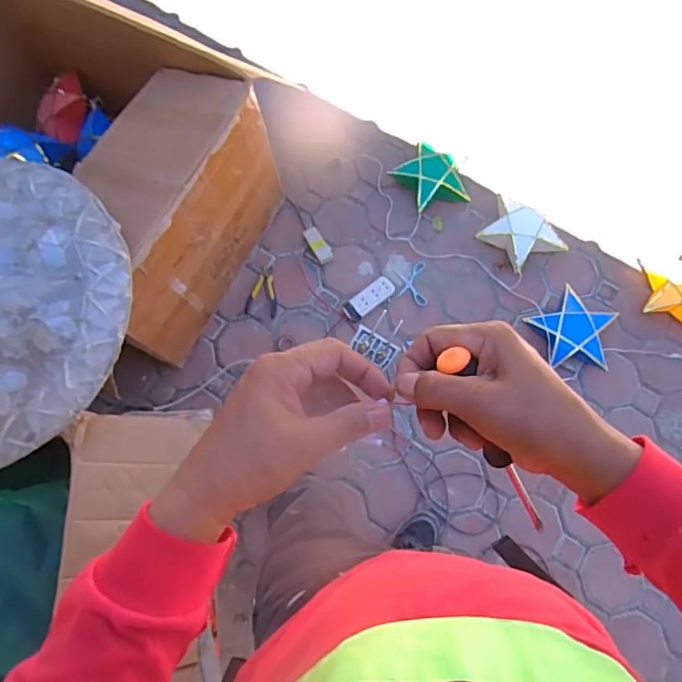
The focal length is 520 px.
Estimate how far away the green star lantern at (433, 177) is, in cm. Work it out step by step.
Edges: (419, 142), (467, 202)
True size across the line of sight ~ 23.2 cm
Size in the image = sqrt((467 - 419)**2 + (202 - 142)**2) = 77 px
Depth = focal length * true size / size in the image = 520 * 23.2 / 77 = 156.7 cm
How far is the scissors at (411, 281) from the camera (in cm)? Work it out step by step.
Edges: (418, 262), (421, 306)
True size across the line of sight ~ 13.3 cm
Size in the image = sqrt((421 - 418)**2 + (306 - 262)**2) = 44 px
Depth = focal length * true size / size in the image = 520 * 13.3 / 44 = 157.2 cm
